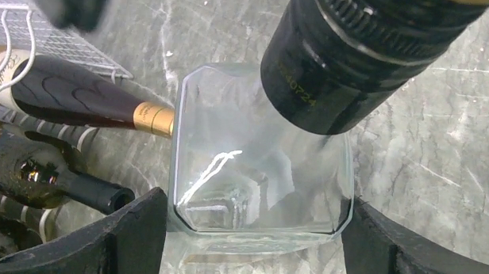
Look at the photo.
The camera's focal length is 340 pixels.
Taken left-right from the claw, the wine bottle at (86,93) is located 7.3 in left.
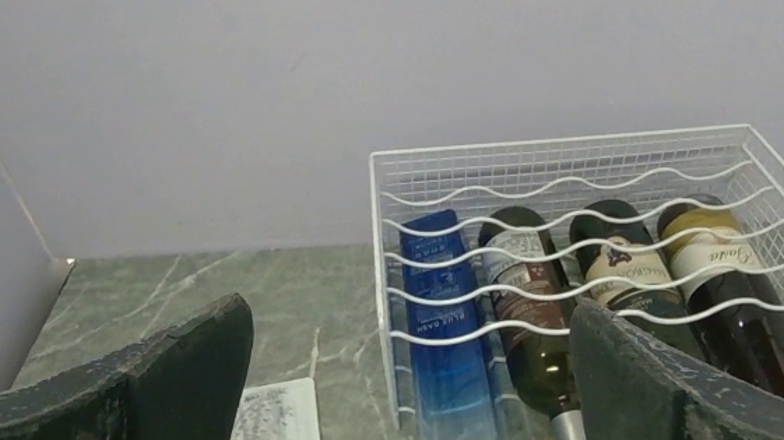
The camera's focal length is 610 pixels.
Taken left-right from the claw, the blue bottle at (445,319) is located 0.5 in right.
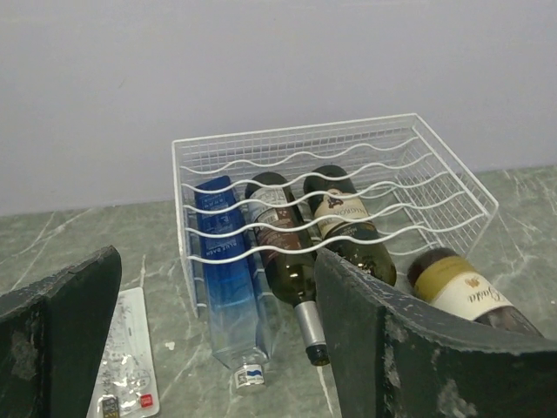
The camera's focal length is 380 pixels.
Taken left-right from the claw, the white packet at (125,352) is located 5.1 in left.
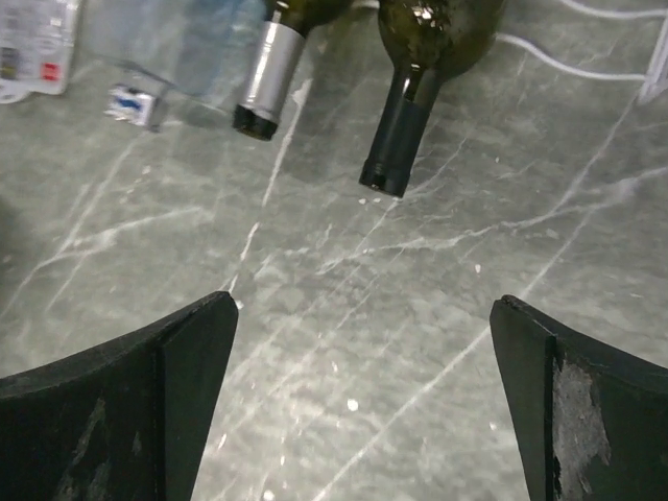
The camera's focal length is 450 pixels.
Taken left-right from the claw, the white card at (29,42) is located 11.0 in left.
